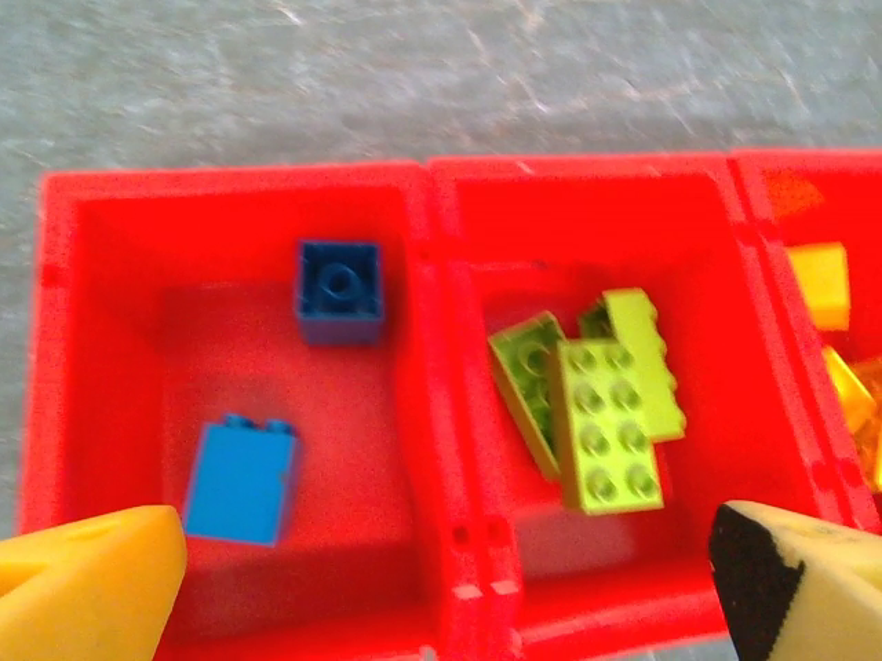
If the lime-green brick at (604,446) tows the blue lego at (338,303) behind it, which way is the pair heading in the image, left or right? Answer: right
After rotating the frame by 180°, which direction from the blue lego at (338,303), right or left, would you look to find the lime-green brick at (604,446)? Answer: left
